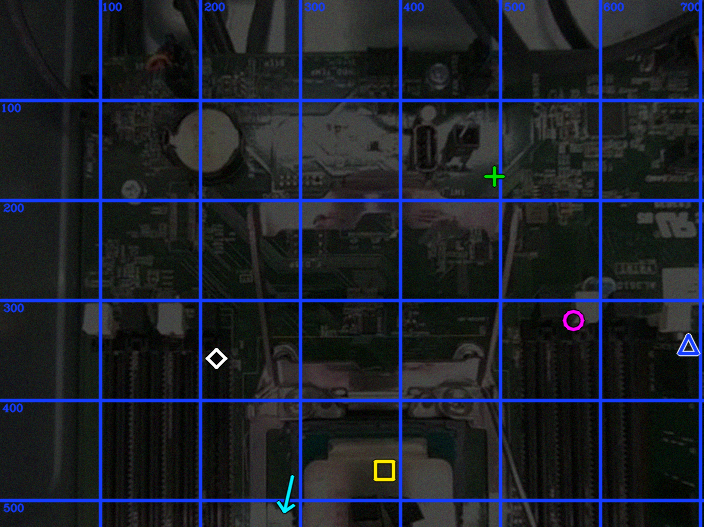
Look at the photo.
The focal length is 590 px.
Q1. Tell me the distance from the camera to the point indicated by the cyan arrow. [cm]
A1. About 17 centimeters

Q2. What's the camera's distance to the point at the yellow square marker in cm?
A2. About 16 centimeters

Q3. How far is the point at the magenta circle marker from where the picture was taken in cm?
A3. About 16 centimeters

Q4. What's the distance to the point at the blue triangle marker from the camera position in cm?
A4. About 15 centimeters

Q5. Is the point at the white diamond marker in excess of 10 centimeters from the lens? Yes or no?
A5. Yes

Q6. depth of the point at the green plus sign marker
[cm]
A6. About 18 centimeters

